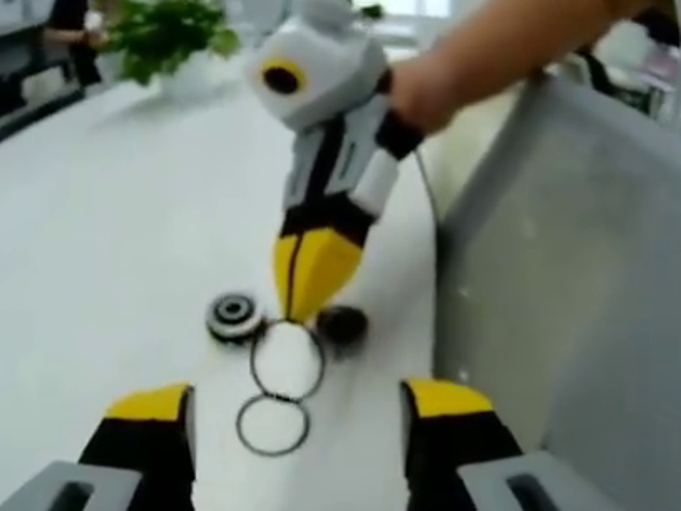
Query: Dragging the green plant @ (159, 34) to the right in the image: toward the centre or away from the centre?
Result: toward the centre
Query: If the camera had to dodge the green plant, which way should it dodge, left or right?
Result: right
